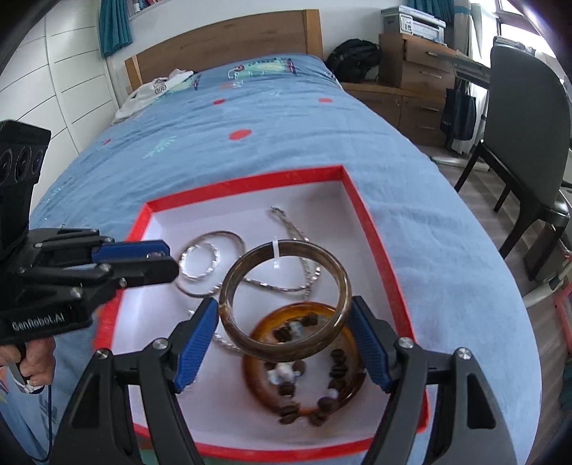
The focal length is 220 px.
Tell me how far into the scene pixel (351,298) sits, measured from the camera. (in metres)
0.10
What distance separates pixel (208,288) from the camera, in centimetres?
16
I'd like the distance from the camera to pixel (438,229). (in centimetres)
17
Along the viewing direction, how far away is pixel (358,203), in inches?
6
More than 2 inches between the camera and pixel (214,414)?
Yes.
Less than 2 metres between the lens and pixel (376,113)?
Yes.
